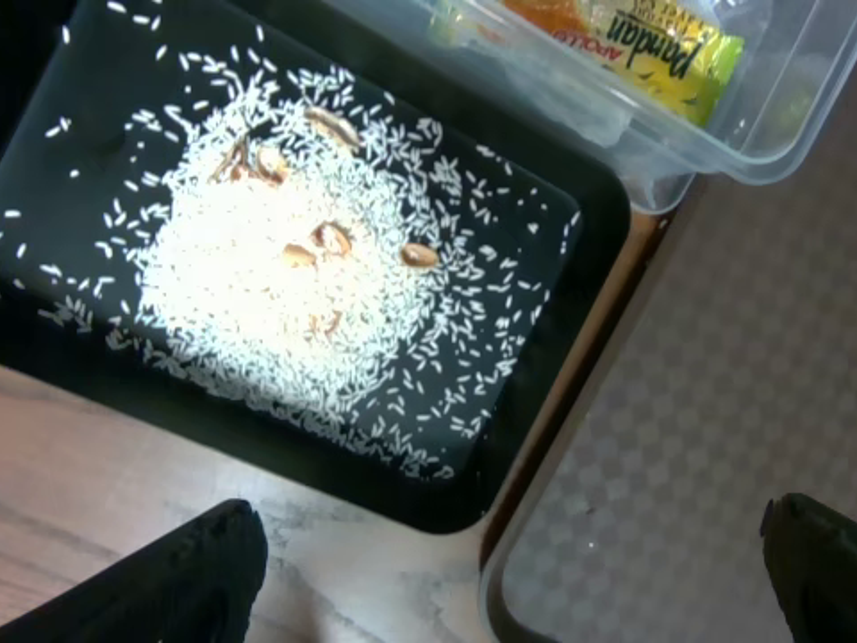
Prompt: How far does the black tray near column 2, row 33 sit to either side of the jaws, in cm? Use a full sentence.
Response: I need to move sideways to line up with the black tray near column 2, row 33, and the move is 20.3 cm to the left.

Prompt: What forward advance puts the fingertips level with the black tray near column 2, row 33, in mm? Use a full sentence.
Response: Ignoring sideways offset, the black tray near column 2, row 33 is ahead of the fingertips along the tool axis by 187 mm.

